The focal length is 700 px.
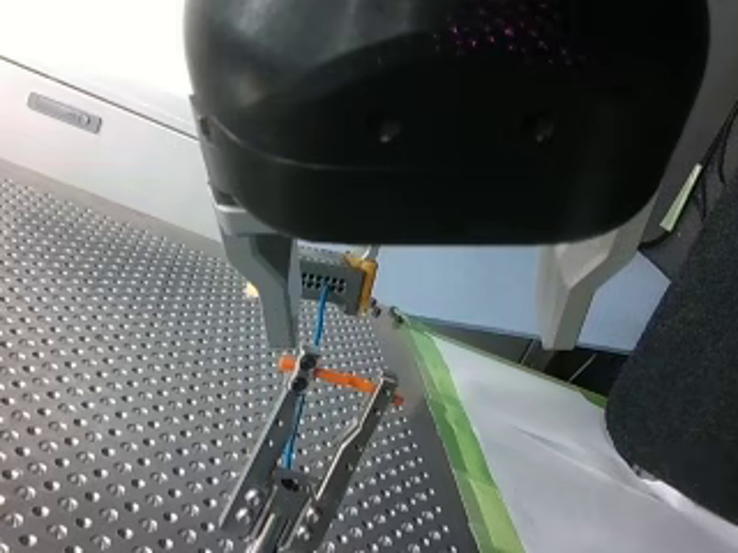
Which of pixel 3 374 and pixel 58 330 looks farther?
pixel 58 330

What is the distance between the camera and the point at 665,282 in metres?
1.228

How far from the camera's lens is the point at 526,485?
595 millimetres

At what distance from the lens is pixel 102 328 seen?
20.44 inches

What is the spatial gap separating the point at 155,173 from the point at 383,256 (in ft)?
1.603

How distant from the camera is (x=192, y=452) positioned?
0.420 meters

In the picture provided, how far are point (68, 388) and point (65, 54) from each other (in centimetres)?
88.5

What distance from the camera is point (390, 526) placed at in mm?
440

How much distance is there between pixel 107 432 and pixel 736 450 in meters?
0.668

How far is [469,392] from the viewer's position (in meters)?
0.739

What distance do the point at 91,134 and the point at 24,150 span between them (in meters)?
0.110

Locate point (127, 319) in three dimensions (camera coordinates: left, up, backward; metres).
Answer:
(0.188, -0.033, -0.547)

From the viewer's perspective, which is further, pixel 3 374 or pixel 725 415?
pixel 725 415

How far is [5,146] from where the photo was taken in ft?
3.828

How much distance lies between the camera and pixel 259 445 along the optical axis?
0.661 feet

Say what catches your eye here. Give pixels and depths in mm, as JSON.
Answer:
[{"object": "orange-tipped metal clip", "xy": [333, 376], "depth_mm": 200}]

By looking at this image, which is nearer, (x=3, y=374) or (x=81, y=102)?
(x=3, y=374)

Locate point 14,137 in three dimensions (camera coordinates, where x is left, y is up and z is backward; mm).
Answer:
(583, 230, -1166)
